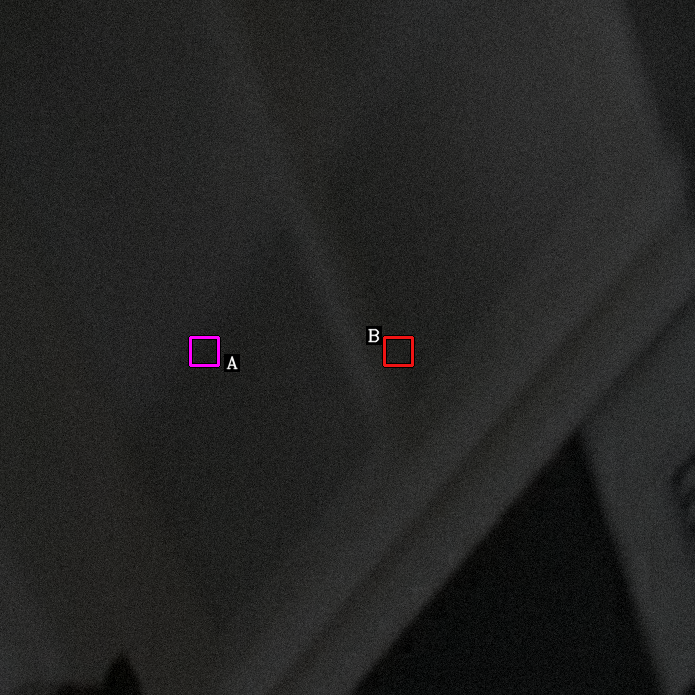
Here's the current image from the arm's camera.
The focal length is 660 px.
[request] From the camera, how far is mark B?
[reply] 17.9cm
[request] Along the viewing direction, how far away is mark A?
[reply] 18.0cm
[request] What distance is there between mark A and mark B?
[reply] 5.2cm
